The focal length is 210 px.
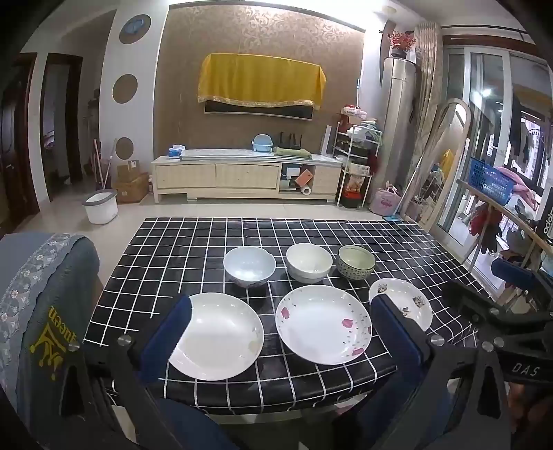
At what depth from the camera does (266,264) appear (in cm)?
49.9

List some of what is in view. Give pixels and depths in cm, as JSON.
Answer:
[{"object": "plain plate", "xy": [221, 335], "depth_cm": 35.2}, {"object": "petal plate", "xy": [323, 324], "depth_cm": 40.4}, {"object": "picture plate", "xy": [411, 298], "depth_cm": 46.4}]

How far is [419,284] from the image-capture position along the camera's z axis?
0.540 metres

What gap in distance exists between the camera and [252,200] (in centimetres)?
202.8

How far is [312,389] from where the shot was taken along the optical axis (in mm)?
284

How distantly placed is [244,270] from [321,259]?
7.64 inches

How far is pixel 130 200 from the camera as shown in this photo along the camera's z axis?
1.686 meters

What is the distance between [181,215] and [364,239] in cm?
141.3

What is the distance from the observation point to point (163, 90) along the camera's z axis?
1517mm

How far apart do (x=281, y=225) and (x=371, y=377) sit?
0.560 meters

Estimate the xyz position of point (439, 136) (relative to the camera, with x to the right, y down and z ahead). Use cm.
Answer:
(174.1, -105.7, 167.6)

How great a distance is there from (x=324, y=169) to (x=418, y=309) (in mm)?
1765

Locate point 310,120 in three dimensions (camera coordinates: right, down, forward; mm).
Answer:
(321, -1171, 1994)

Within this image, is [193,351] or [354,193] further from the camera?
[354,193]

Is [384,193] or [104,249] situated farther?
[384,193]

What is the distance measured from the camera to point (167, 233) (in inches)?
24.23

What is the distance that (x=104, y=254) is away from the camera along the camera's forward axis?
41.48 inches

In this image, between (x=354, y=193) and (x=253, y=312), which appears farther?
(x=354, y=193)
